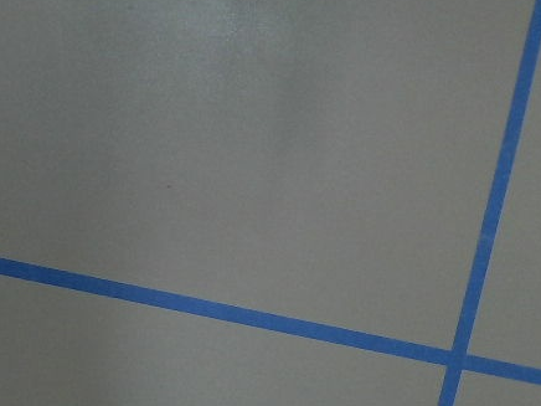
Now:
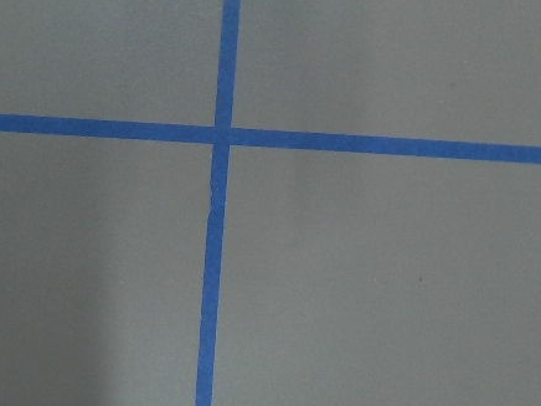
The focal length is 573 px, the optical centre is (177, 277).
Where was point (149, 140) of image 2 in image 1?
[389, 355]
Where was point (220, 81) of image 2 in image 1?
[463, 310]
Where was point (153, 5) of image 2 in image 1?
[415, 233]
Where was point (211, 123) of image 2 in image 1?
[448, 347]
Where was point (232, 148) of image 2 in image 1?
[464, 372]
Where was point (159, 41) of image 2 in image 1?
[414, 266]
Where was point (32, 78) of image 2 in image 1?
[292, 283]
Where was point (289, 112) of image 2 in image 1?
[520, 347]
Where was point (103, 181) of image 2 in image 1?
[341, 387]
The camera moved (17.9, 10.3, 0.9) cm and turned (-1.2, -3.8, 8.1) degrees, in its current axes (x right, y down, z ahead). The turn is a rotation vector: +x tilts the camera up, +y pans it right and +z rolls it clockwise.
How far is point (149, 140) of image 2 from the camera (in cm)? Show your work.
Same point in image 1: (389, 355)
Lens distortion: small
With the camera's turn undone = (389, 355) rotated by (1.2, 3.8, -8.1) degrees = (441, 311)
Shift in x = 441 - 149 = 292 px
Pixels from centre = 441 - 177 = 264 px
Depth = (focal length × move right - pixels from centre × move ahead) / shift = (573 × 17.9 - 264 × 0.9) / 292 = (10256.7 - 237.6) / 292 = 10019.1 / 292 = 34.3 cm
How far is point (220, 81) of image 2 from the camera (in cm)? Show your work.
Same point in image 1: (463, 310)
Lens distortion: small
With the camera's turn undone = (463, 310) rotated by (1.2, 3.8, -8.1) degrees = (513, 254)
Shift in x = 513 - 220 = 293 px
Pixels from centre = 513 - 177 = 336 px
Depth = (focal length × move right - pixels from centre × move ahead) / shift = (573 × 17.9 - 336 × 0.9) / 293 = (10256.7 - 302.4) / 293 = 9954.3 / 293 = 34.0 cm
